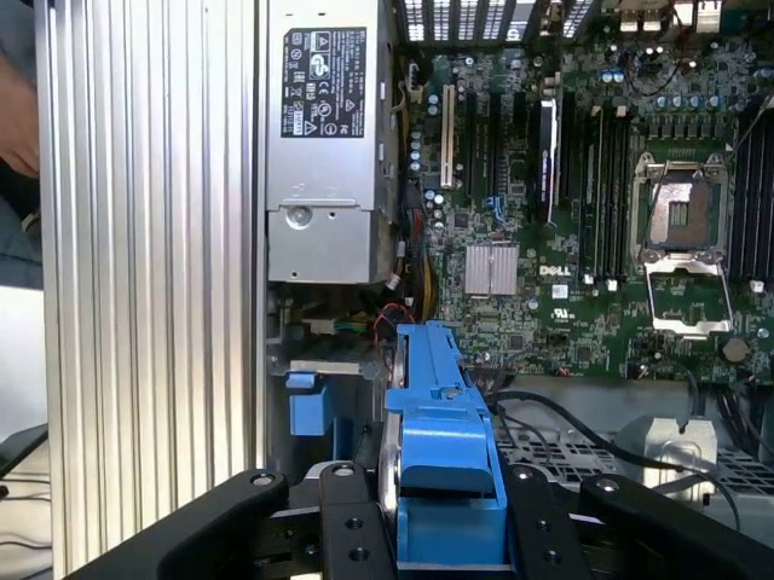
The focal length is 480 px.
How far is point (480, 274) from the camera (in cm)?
42.6
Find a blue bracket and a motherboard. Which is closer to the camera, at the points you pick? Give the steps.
Blue bracket: pixel (448, 444), depth ≈ 9.9 cm
Motherboard: pixel (598, 187), depth ≈ 41.2 cm
Compare the depths: 9.9 < 41.2
Closer: blue bracket
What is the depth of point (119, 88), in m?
0.475
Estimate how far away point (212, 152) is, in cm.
47.3
